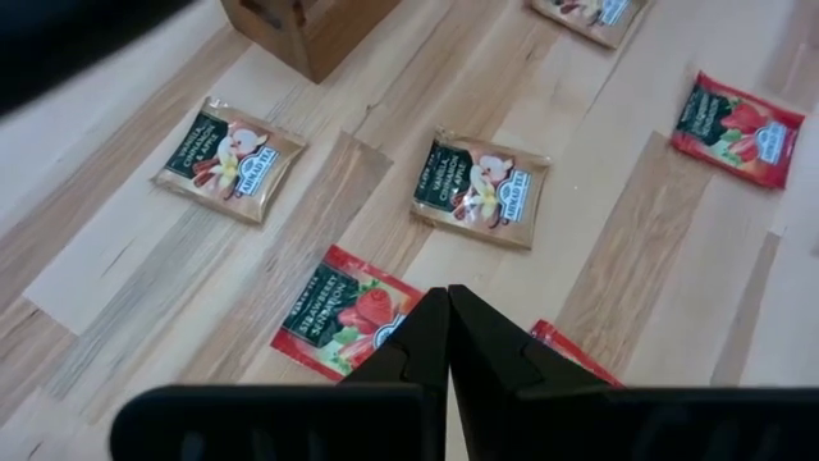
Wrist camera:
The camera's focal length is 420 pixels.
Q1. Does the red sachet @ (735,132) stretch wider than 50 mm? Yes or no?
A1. Yes

